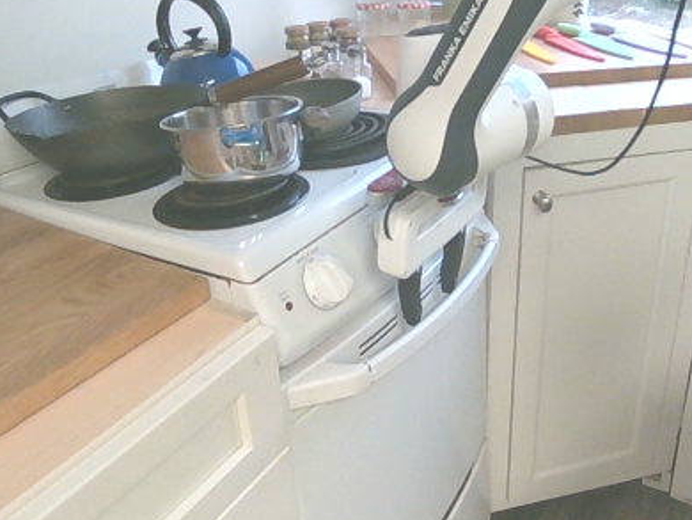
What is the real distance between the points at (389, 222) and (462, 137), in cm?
16.8
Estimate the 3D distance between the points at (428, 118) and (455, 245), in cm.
29.8
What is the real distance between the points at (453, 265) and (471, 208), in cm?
7.8
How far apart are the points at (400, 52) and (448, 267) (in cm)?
29.9
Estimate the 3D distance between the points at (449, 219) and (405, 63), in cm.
20.2
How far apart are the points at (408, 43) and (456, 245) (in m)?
0.278
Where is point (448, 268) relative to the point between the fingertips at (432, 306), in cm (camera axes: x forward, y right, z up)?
1.6, 2.2, 4.5
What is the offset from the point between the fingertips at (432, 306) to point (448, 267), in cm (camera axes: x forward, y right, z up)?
1.5, 2.1, 4.7
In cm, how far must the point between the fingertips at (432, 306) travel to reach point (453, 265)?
5.8
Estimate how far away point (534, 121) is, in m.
0.671
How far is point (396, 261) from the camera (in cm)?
74.9
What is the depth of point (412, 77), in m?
0.723
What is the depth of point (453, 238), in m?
0.873
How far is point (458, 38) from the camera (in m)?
0.586
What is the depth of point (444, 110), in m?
0.606
